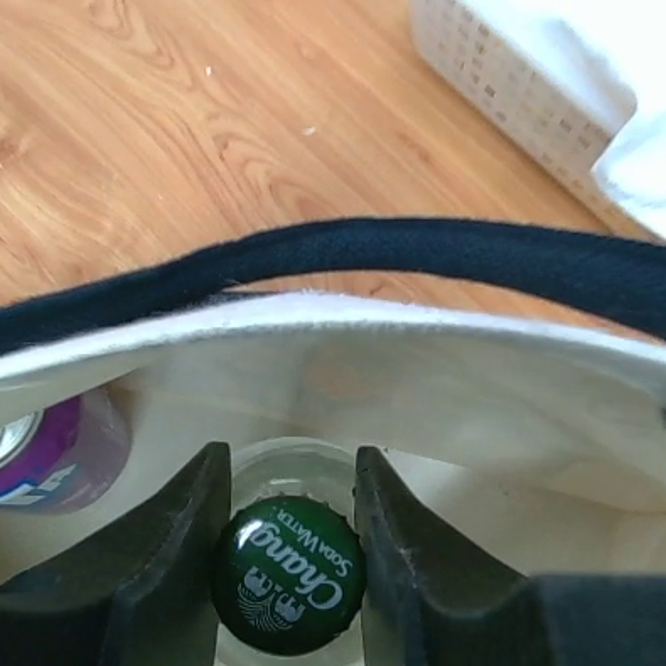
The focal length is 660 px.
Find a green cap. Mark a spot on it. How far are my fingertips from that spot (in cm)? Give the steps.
Where the fingertips would meet: pixel (293, 463), depth ≈ 14.9 cm
Green cap: pixel (287, 574), depth ≈ 11.4 cm
Forward = object depth - fingertip depth = 11.4 - 14.9 = -3.5 cm
Right of the fingertips ≈ 0.0 cm
Down from the fingertips ≈ 1.5 cm
Total distance = √(forward² + right² + down²) = √((-3.5)² + 0.0² + 1.5²) = 3.8 cm
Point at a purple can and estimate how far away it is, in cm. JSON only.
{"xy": [54, 457], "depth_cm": 21.1}
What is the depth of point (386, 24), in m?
0.36
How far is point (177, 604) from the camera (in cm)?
9.5
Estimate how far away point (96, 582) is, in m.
0.07
